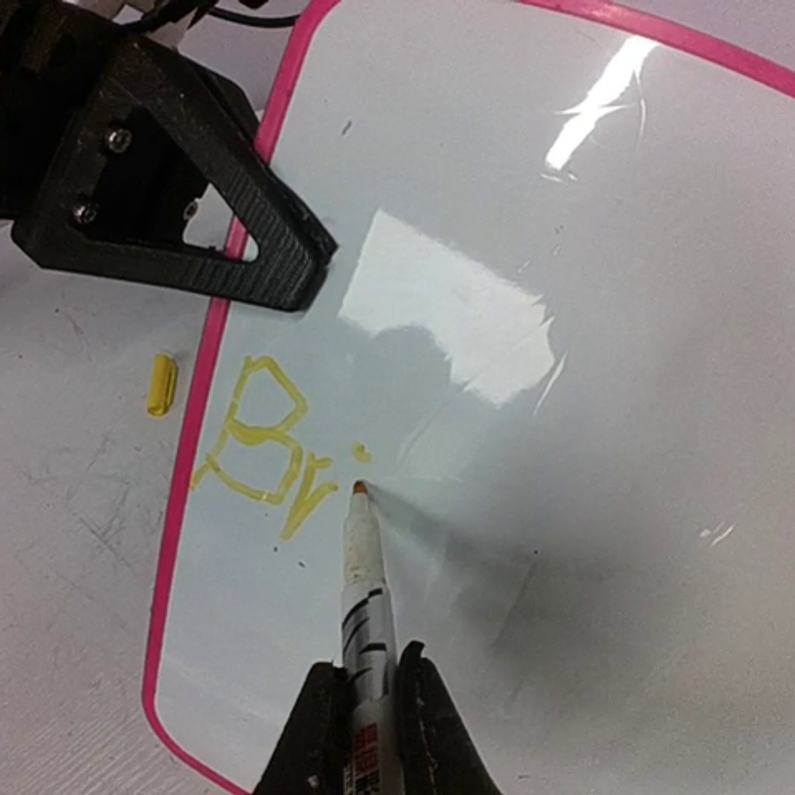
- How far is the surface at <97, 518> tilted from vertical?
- ~90°
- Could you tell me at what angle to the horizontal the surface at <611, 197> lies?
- ~55°
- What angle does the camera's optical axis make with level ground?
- ~50°
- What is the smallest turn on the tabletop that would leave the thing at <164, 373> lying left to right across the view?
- ~84°
